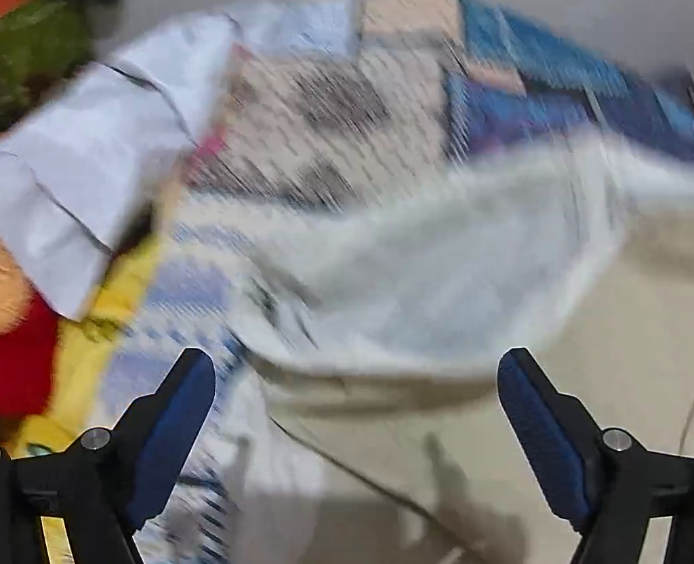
- Point (x=188, y=110) closer than 900 mm to the lens?
- yep
- Work out whether point (x=577, y=76) or point (x=45, y=380) is the more distant one.
- It's point (x=577, y=76).
- How far does point (x=568, y=96) lie from the point of view of this shot?
- Depth: 445 mm.
- what depth is point (x=577, y=205) at
- It's roughly 238 mm from the lens.
- Can you tell how far point (x=672, y=303) is from the camera?
- 239 mm, roughly.
- what depth is point (x=337, y=405) at
- 234 mm.
- How far is point (x=188, y=110) located from point (x=672, y=303)?
- Estimated: 505 mm.
